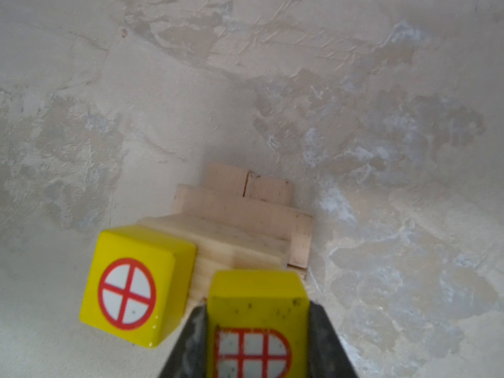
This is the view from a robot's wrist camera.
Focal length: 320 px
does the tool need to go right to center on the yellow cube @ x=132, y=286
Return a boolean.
False
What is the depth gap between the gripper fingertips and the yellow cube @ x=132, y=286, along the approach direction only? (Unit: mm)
11 mm
